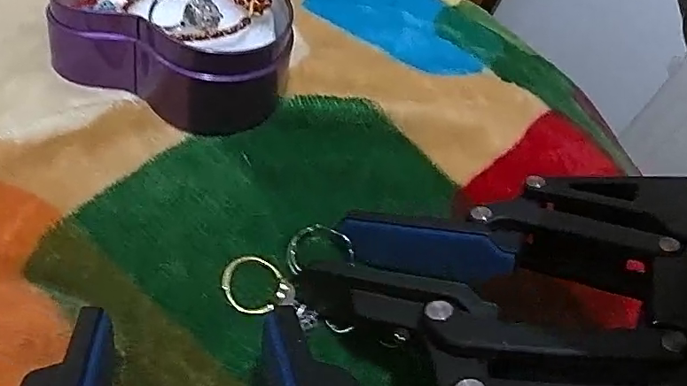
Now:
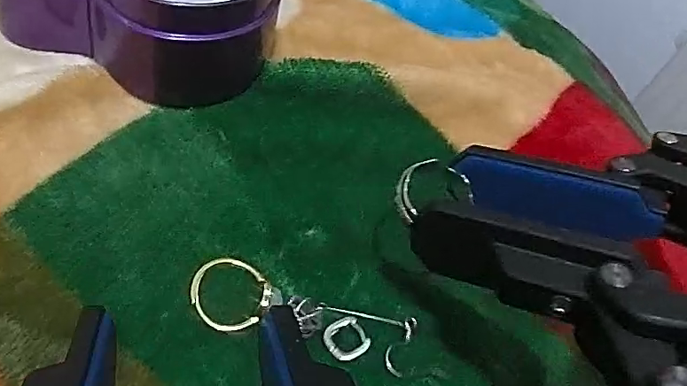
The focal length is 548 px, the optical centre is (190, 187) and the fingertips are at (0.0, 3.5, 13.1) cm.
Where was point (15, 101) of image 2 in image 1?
[74, 128]
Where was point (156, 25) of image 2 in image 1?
[190, 67]
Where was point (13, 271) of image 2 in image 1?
[80, 260]
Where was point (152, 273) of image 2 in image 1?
[192, 264]
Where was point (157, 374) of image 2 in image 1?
[200, 342]
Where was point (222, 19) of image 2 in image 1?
[244, 63]
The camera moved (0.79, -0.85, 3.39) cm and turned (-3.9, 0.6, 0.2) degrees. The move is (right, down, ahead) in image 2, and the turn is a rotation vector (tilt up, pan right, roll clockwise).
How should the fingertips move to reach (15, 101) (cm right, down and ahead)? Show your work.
Match in image 1: (74, 128)
Lens distortion: too large to triangulate
Estimated depth ≈ 15.3 cm
Right of the camera ≈ -5.1 cm
Down from the camera ≈ -2.5 cm
Offset = (right, down, depth) − fingertips = (-5.1, -2.5, 15.3) − (0.0, 3.5, 13.1) = (-5.1, -6.0, 2.2) cm
Is that point where the fingertips would close? no
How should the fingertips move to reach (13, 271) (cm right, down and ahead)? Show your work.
Match in image 1: (80, 260)
Lens distortion: small
With the camera's turn undone = (80, 260) rotated by (3.9, -0.6, -0.2) degrees = (75, 223)
Disparity in x = 75 − 13 = 62 px
Pixels from centre = 75 − 190 = -115 px
Depth = (focal length × move right − pixels from centre × move ahead) ÷ disparity = (548 × 0.79 − (-115) × 3.39) ÷ 62 = (432.92 − (-389.85)) ÷ 62 = 822.77 ÷ 62 = 13.3 cm
Right of the camera ≈ -4.5 cm
Down from the camera ≈ 2.1 cm
Offset = (right, down, depth) − fingertips = (-4.5, 2.1, 13.3) − (0.0, 3.5, 13.1) = (-4.5, -1.4, 0.2) cm
Is that point where the fingertips would close? maybe
